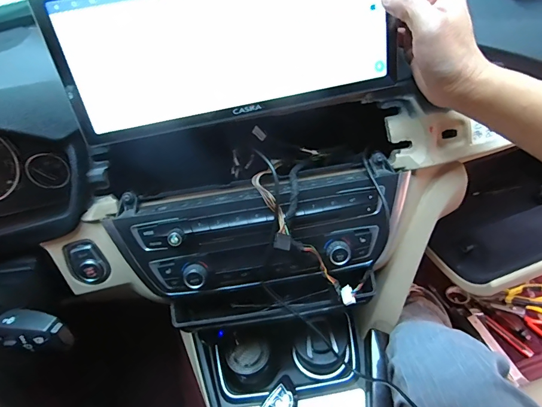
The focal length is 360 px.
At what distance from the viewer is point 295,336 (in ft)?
1.683

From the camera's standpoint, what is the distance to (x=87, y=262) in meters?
0.424

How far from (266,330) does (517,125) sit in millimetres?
395

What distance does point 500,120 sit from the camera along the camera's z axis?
13.11 inches

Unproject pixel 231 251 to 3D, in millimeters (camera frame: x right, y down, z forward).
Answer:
(-44, 54, 411)

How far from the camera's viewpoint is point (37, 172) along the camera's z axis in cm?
41.4

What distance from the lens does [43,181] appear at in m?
0.419

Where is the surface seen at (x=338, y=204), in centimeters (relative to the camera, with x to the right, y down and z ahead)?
(7.4, 0.2, 39.7)

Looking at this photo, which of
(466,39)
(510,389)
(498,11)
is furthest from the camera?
(498,11)

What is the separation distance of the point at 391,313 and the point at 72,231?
41.6 centimetres

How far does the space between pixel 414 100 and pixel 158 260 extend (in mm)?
334

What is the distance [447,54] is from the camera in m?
0.312

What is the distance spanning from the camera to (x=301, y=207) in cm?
39.5

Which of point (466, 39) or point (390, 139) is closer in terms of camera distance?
point (466, 39)

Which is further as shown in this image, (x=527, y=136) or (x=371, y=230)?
(x=371, y=230)

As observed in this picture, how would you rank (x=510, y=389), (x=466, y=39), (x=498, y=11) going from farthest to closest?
(x=498, y=11) > (x=510, y=389) > (x=466, y=39)

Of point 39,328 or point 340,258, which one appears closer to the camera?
point 39,328

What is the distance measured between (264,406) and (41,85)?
44.9 cm

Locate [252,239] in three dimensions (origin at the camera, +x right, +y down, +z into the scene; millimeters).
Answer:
(-20, 40, 405)

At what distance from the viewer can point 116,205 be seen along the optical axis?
0.412 meters

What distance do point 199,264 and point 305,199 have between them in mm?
141

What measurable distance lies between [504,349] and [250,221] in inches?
29.39

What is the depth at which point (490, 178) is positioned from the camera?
65.3cm
